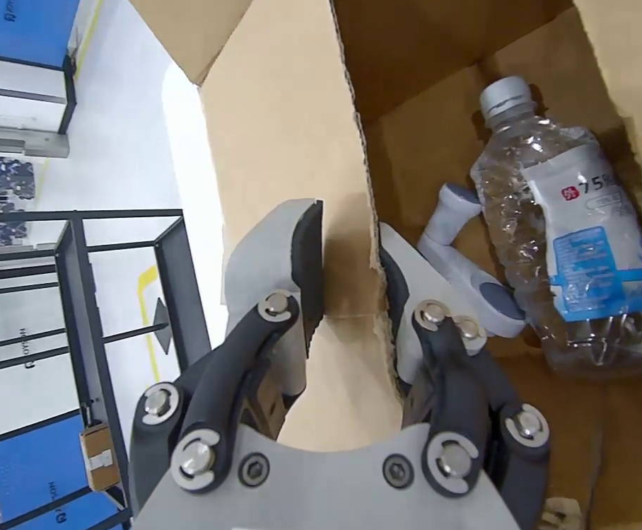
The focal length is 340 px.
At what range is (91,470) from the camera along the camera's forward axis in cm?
90.6

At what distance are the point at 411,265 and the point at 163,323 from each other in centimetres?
246.3

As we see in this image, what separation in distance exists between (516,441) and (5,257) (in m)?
1.515

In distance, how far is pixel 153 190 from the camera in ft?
7.111

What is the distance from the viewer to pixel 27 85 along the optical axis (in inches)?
118.18

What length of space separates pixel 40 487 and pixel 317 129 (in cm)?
403.9

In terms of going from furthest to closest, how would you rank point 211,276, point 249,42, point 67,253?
point 67,253 > point 211,276 > point 249,42

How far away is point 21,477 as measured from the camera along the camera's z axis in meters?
2.741

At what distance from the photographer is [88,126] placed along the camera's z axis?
3043 millimetres

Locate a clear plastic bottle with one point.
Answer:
[571, 248]

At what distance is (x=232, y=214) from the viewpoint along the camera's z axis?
0.652 feet

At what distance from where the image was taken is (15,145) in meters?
3.265

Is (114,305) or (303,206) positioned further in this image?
(114,305)

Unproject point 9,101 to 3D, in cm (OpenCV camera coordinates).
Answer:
(-298.8, -154.3, 296.1)

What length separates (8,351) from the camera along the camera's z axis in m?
3.039

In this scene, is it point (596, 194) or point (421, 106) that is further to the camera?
point (421, 106)

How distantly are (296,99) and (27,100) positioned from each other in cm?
433.0

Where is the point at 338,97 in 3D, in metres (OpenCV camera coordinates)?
(0.006, -0.061, 0.119)
